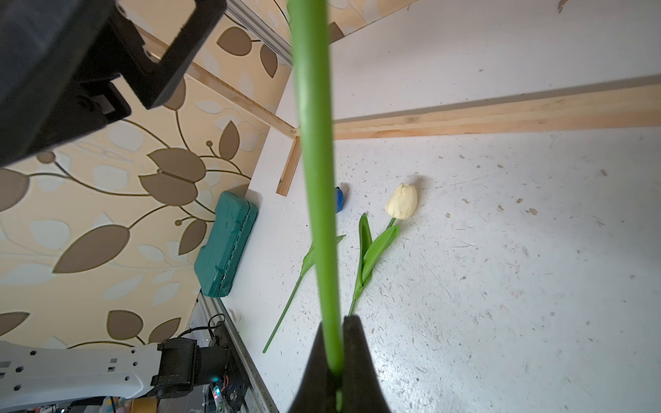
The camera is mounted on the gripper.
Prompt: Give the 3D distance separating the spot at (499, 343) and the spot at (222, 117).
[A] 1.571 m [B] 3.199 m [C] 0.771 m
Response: [C] 0.771 m

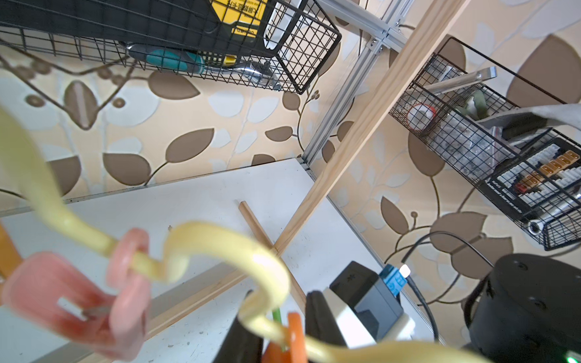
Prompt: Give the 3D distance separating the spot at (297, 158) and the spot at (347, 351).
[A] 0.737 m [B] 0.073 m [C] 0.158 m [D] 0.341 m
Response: [A] 0.737 m

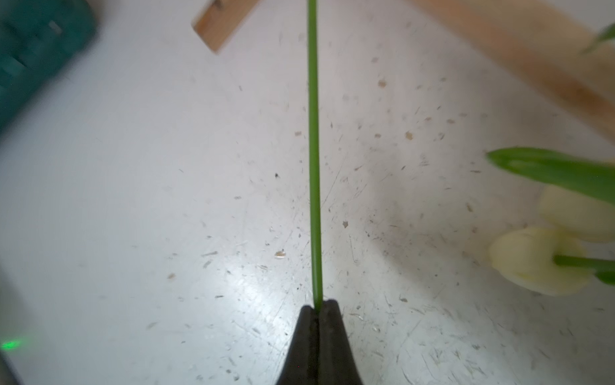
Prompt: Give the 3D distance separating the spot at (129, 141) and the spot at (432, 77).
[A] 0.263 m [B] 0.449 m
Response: [A] 0.263 m

